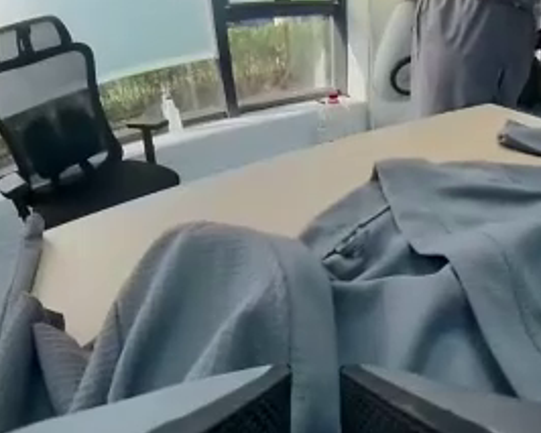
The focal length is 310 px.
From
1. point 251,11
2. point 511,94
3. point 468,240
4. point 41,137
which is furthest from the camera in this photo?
point 251,11

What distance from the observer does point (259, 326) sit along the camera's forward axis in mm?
132

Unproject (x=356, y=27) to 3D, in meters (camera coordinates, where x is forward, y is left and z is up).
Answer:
(1.844, -0.560, 1.299)

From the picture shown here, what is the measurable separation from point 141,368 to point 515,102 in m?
1.089

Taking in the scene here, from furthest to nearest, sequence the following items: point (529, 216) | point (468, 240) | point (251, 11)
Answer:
point (251, 11)
point (529, 216)
point (468, 240)

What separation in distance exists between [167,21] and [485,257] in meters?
1.984

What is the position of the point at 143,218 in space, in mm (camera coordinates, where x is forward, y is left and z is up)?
(296, 125, -2)

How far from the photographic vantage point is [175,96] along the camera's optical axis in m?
1.839

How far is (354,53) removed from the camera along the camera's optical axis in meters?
1.963

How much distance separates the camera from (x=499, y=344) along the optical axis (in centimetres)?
11.8

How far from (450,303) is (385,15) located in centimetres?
199.0

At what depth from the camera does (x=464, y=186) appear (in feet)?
0.818

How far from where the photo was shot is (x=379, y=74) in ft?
3.680

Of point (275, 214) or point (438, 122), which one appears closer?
point (275, 214)

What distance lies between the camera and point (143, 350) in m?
0.142

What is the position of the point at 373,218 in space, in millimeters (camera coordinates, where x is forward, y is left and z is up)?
(229, -80, -1)

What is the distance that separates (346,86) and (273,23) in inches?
28.63

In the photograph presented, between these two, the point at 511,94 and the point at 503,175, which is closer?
the point at 503,175

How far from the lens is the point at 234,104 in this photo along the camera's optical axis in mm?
1916

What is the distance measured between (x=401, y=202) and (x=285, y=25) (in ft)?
6.719

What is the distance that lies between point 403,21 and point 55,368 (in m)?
1.229

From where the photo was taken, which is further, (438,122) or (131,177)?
(131,177)

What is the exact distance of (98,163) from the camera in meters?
1.344
